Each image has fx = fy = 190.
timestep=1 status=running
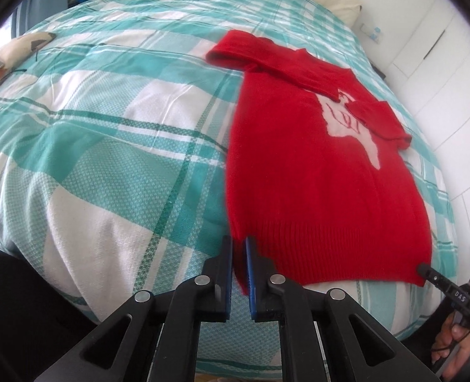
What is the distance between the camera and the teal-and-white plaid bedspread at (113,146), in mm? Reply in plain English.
That's 131 mm.
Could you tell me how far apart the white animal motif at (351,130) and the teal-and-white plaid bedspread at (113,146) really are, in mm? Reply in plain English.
The distance is about 304 mm.
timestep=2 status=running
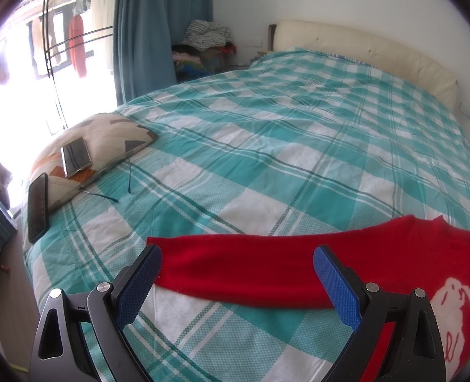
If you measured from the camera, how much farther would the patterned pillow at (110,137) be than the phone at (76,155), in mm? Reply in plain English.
About 58 mm.
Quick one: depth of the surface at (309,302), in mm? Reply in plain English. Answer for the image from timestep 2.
The depth is 178 mm.
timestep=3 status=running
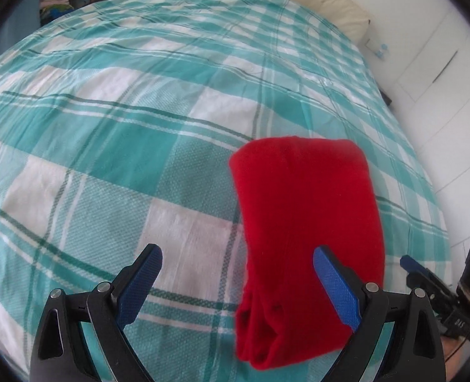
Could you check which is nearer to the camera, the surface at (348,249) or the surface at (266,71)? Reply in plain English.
the surface at (348,249)
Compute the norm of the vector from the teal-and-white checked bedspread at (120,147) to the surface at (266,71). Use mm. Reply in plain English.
My estimate is 316 mm.
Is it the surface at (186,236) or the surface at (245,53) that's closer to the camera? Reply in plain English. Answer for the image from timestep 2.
It looks like the surface at (186,236) is nearer.
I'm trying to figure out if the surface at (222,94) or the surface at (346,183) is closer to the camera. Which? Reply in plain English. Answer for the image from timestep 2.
It looks like the surface at (346,183) is nearer.
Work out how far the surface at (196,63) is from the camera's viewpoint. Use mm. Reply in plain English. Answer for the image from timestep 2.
It's about 1584 mm away.
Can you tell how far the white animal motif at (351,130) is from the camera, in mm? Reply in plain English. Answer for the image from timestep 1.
247 mm.
